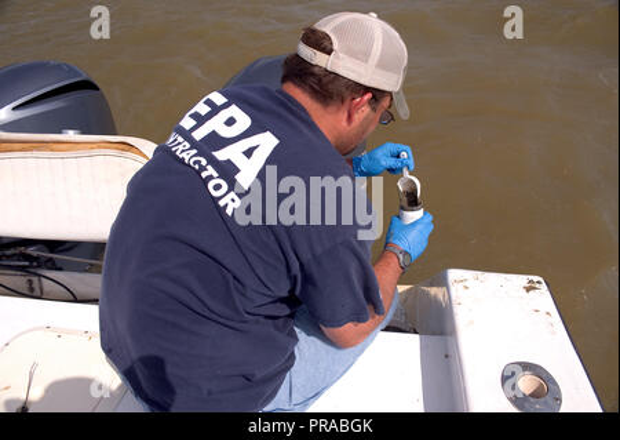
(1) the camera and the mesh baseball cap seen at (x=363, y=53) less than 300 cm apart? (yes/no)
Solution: yes
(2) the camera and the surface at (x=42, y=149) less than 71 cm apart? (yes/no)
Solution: no
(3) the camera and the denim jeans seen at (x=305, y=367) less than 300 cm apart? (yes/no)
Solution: yes
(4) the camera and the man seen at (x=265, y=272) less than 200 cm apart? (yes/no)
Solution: yes
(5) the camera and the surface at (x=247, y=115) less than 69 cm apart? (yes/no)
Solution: no
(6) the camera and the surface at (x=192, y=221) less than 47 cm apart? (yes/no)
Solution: no
